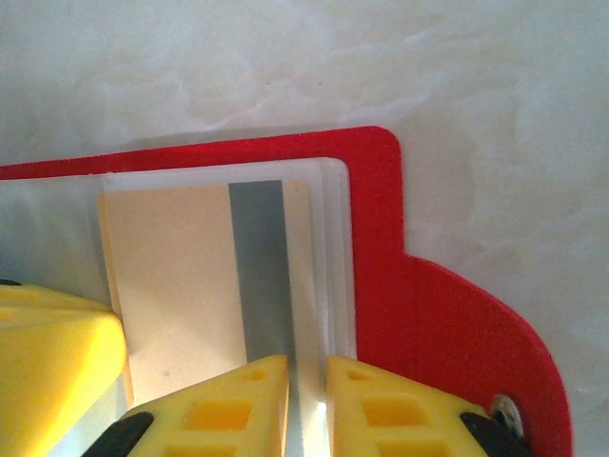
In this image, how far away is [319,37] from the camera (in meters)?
0.09

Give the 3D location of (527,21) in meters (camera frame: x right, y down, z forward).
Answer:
(0.043, -0.041, 0.072)

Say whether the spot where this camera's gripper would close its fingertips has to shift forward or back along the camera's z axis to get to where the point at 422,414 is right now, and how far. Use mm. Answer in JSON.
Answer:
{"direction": "back", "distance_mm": 27}

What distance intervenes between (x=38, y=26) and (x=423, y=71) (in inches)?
4.41

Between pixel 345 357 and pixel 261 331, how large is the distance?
0.02 metres

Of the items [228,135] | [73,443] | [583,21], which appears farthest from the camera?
[73,443]

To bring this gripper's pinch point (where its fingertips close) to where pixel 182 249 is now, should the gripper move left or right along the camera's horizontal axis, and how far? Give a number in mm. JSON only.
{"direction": "left", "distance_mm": 33}

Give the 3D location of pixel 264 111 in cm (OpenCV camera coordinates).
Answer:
(-1.0, -3.0, 9.2)

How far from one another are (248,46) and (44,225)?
0.277ft

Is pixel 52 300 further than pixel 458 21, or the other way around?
pixel 52 300

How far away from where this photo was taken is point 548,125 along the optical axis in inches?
2.89

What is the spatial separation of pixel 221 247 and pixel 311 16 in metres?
0.06

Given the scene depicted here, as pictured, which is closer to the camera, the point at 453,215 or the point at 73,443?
the point at 453,215

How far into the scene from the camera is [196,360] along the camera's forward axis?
0.10m

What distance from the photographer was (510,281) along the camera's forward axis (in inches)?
3.16

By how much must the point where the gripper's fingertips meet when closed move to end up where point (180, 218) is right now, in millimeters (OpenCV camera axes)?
(-33, -39, 3)

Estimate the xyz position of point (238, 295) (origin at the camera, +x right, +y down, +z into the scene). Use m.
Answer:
(-0.017, 0.016, 0.096)

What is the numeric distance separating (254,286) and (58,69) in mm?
88

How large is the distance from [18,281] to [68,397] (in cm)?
6.1

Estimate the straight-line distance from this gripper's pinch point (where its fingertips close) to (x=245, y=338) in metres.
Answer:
0.02

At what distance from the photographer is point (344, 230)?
85 millimetres

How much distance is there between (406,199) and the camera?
0.08 meters

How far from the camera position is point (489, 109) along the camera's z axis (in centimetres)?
7.6

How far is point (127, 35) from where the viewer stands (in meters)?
0.10

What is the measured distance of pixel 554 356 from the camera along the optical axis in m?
0.08

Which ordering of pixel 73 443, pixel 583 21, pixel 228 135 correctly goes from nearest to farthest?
pixel 583 21, pixel 228 135, pixel 73 443
